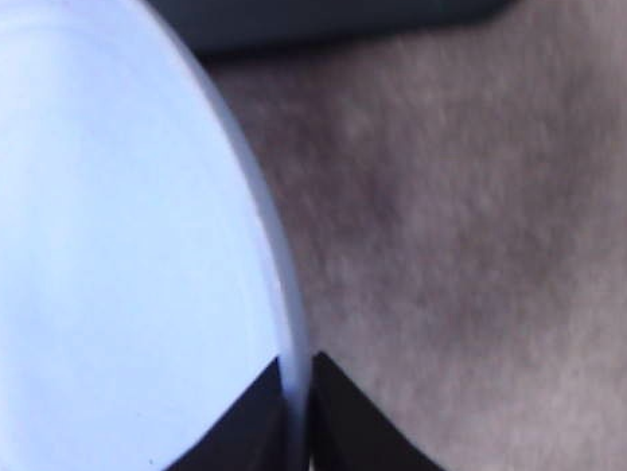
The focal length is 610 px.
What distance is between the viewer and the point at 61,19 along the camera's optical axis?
0.474ft

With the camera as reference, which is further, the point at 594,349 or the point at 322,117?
the point at 322,117

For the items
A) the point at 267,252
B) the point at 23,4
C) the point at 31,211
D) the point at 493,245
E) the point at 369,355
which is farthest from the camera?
the point at 369,355

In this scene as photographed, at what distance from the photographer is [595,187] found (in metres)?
0.187

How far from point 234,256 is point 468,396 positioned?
11.0 centimetres

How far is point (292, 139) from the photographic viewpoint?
0.246 meters

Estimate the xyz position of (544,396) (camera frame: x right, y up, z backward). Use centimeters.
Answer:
(7.1, -5.0, -19.1)

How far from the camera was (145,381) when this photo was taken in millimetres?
162

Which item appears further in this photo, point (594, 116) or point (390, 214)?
point (390, 214)

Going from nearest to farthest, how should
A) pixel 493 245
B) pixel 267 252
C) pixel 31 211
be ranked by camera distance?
pixel 267 252 < pixel 31 211 < pixel 493 245

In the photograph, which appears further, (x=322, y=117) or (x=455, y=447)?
(x=322, y=117)

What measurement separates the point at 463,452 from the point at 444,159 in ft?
0.322

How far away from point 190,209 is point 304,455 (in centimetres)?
6.1

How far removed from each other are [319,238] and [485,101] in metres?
0.078

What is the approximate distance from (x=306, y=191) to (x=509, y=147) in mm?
79

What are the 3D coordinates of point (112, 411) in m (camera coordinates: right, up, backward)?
(-0.057, -0.050, -0.173)

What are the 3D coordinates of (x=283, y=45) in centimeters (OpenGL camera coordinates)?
(-1.2, 7.8, -24.8)

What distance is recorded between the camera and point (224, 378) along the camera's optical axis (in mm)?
140

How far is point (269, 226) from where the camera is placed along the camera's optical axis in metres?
0.094

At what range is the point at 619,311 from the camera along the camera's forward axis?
182 millimetres

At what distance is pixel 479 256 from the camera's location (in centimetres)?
20.4

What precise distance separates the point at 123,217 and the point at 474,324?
0.118 metres

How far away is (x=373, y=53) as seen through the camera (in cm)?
23.0
